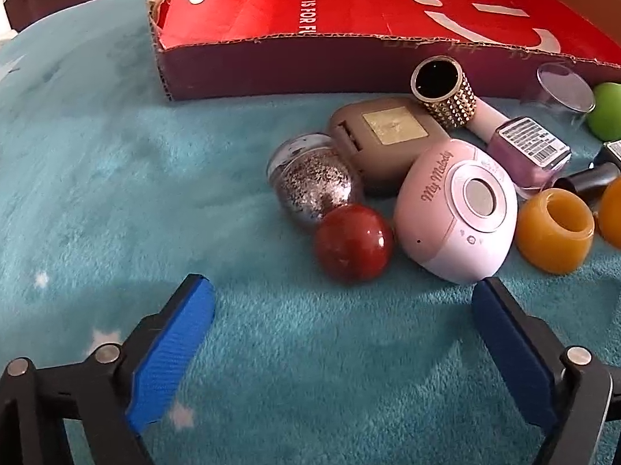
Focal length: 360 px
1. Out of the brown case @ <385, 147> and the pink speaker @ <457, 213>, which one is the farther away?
The brown case
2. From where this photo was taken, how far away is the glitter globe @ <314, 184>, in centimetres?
12.3 cm
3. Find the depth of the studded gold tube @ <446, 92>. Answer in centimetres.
15.8 cm
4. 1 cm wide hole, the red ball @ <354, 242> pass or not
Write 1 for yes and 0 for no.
0
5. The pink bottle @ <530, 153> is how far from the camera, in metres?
0.144 m
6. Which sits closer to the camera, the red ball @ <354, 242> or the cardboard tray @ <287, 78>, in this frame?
The red ball
